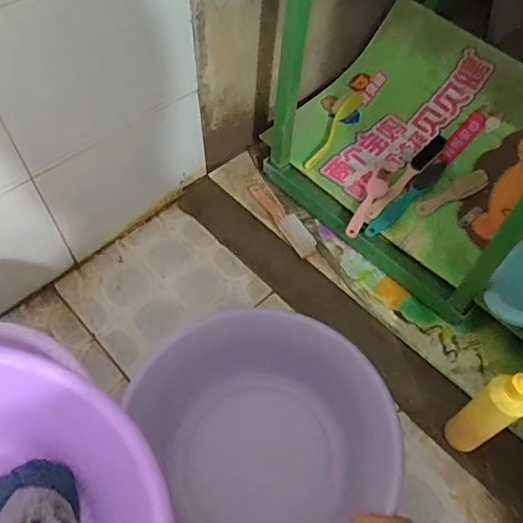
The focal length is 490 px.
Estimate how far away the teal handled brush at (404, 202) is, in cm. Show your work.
Opposite edges: (444, 161), (369, 236)
Physical size across the line of sight ≈ 20.9 cm
Apparent size = √((444 - 369)² + (236 - 161)²) = 106 px
Distance from the camera = focal length · physical size / apparent size = 490 · 20.9 / 106 = 96.6 cm
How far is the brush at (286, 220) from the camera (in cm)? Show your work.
Opposite edges: (256, 185), (312, 254)
Physical size across the line of sight ≈ 18.0 cm
Apparent size = √((312 - 256)² + (254 - 185)²) = 89 px
Distance from the camera = focal length · physical size / apparent size = 490 · 18.0 / 89 = 99.1 cm
